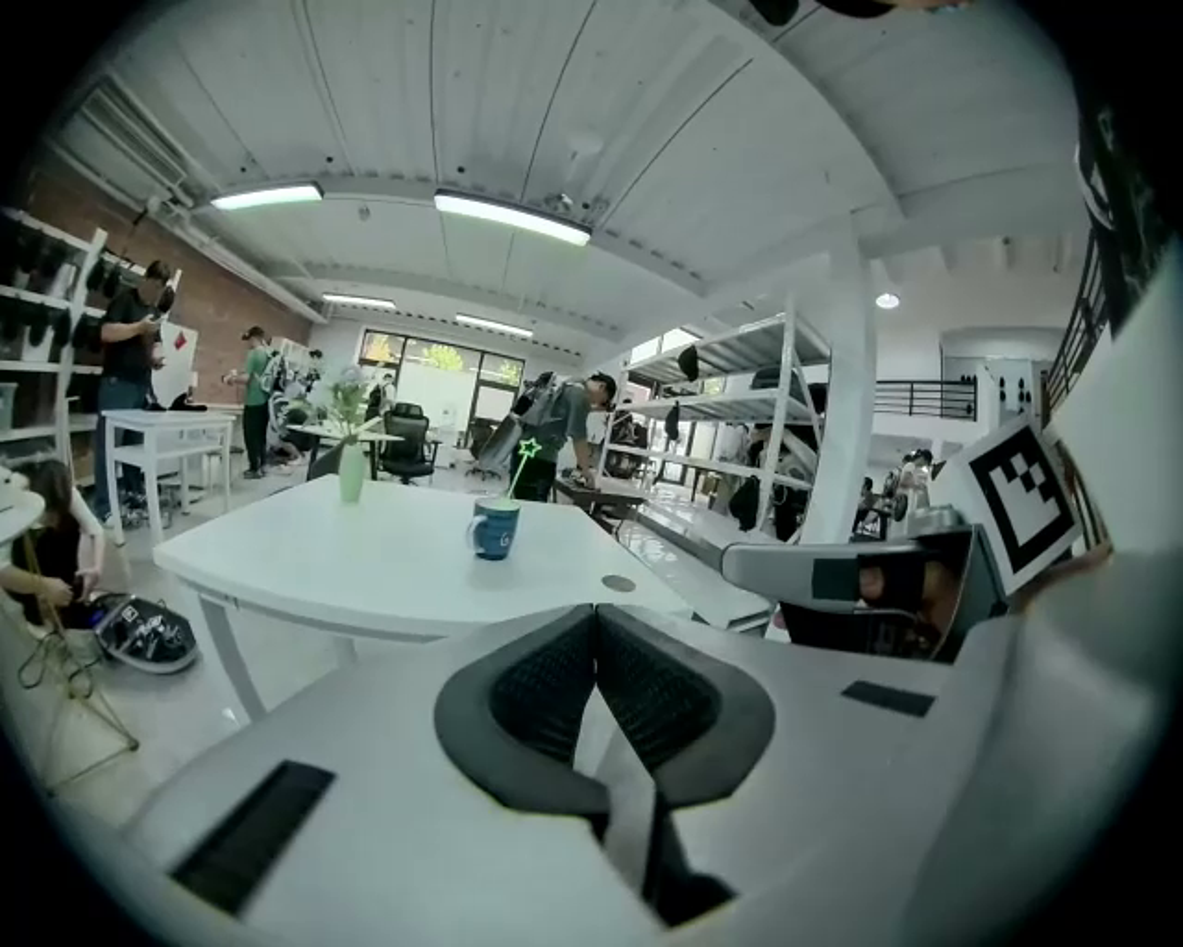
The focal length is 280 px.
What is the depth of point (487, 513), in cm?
46.2
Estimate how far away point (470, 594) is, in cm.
38.6
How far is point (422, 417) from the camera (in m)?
3.26
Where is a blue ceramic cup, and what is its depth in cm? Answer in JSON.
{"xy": [494, 515], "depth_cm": 46.7}
